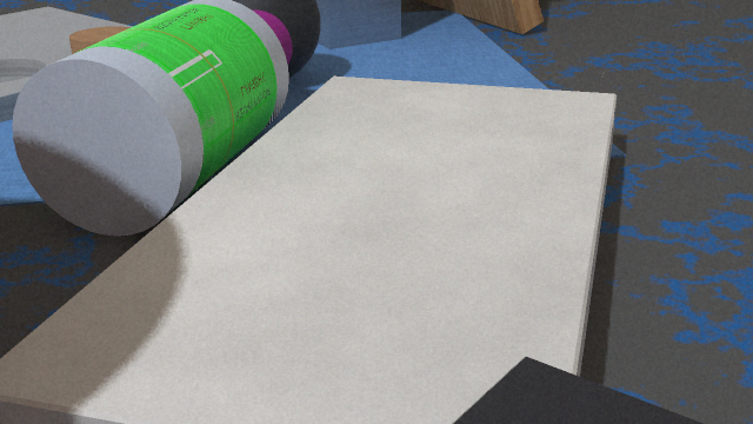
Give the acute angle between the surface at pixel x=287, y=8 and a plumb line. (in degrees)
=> 24
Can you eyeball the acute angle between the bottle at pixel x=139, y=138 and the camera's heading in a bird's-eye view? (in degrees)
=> 16
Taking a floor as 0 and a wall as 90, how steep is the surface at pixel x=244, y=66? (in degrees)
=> 65
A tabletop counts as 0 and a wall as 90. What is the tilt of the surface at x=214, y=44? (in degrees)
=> 40
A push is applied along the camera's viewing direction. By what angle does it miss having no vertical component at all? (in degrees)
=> 25
